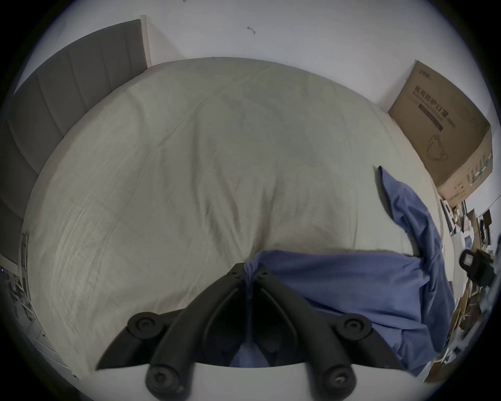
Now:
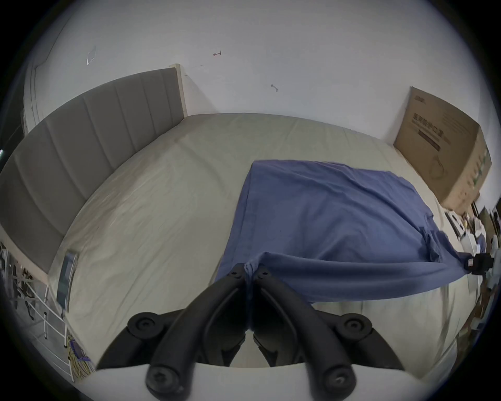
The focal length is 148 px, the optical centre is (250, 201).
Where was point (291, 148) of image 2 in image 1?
[255, 84]
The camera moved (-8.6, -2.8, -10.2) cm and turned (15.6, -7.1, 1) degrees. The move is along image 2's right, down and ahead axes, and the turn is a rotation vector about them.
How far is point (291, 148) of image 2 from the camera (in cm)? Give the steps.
Same point in image 1: (255, 84)
Lens distortion: too large to triangulate
Depth by eye ≈ 46.2 cm
